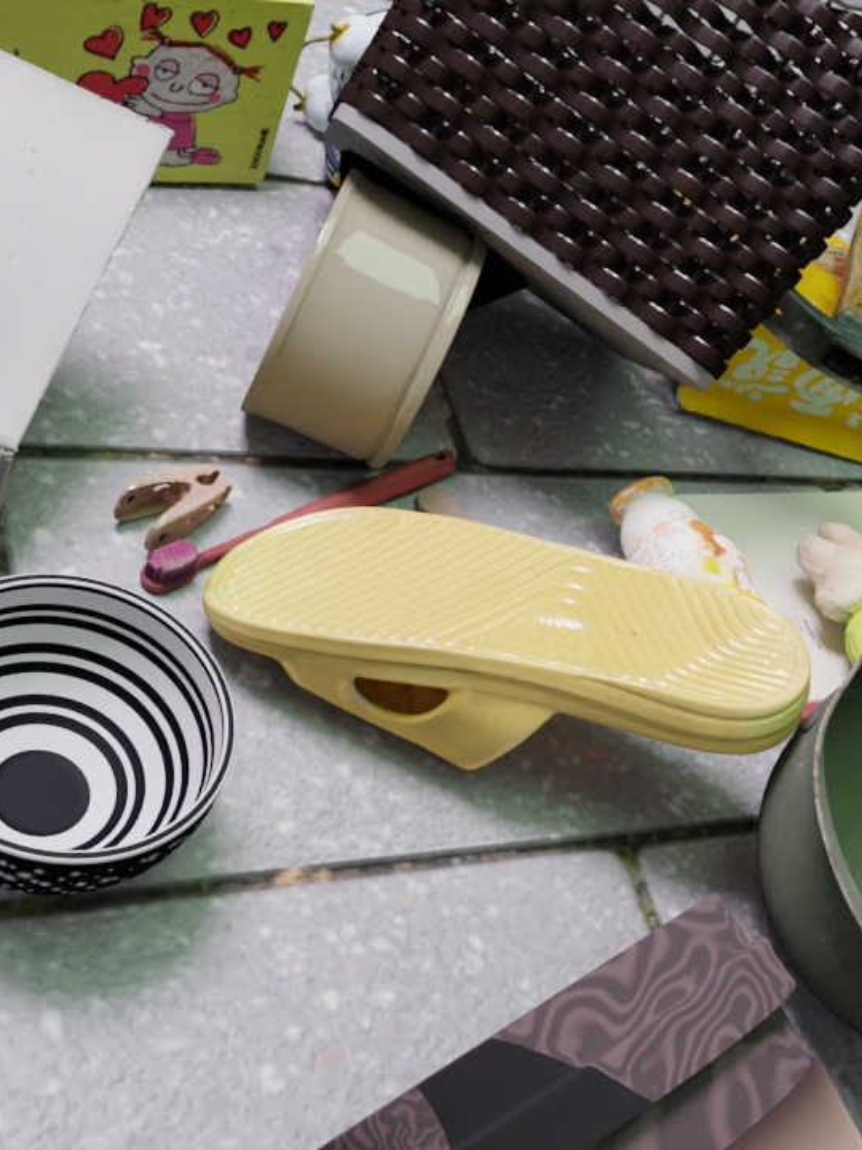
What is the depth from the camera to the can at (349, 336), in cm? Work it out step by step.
Edges: (421, 207), (313, 441)
Actual size across the line of sight ≈ 12.5 cm
Apparent size = √((421 - 313)² + (441 - 207)²) = 258 px
Focal length ≈ 1460 px
Depth = focal length × actual size / apparent size = 1460 × 12.5 / 258 = 70.7 cm
